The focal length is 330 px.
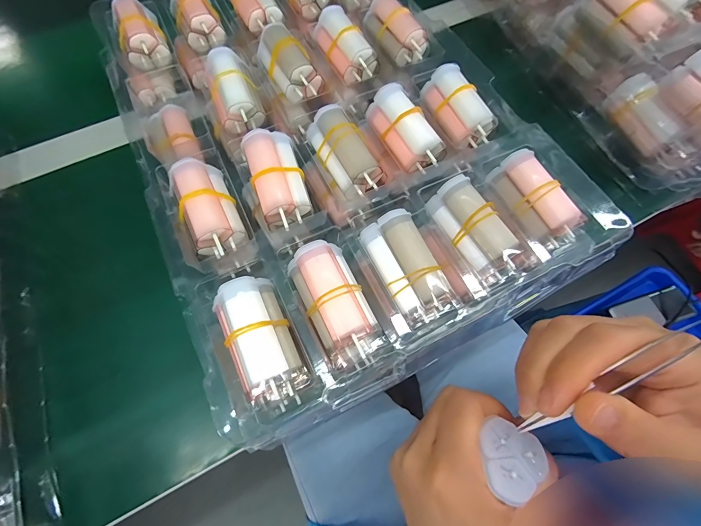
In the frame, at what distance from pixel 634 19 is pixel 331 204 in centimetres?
26.4

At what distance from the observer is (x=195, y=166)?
0.744 ft

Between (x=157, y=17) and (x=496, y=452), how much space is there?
1.432 ft

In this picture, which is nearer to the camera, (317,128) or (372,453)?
(317,128)

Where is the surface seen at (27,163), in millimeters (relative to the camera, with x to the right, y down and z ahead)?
(-306, -94, 315)

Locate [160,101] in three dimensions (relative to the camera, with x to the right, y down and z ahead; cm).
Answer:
(-17.8, -15.1, 31.1)

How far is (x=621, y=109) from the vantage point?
26.7cm

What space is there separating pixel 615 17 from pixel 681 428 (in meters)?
0.290

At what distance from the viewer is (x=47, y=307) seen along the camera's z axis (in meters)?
0.264

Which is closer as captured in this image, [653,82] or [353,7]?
[653,82]

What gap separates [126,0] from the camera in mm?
293

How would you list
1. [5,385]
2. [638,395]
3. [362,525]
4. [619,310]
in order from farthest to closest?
1. [619,310]
2. [362,525]
3. [5,385]
4. [638,395]

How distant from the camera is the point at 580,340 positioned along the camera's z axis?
0.149m

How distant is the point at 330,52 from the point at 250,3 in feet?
0.295

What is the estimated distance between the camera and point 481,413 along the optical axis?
173mm

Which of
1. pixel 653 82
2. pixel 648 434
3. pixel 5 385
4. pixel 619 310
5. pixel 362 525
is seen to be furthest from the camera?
pixel 619 310

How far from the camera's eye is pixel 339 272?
20.4 cm

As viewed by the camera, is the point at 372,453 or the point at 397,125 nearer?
the point at 397,125

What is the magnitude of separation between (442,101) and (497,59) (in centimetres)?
17.7

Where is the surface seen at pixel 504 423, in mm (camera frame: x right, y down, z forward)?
(79, 83, 172)

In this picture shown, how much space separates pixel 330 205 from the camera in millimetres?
276

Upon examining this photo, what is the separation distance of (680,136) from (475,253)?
0.620ft

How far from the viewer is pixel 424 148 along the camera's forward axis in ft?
0.792
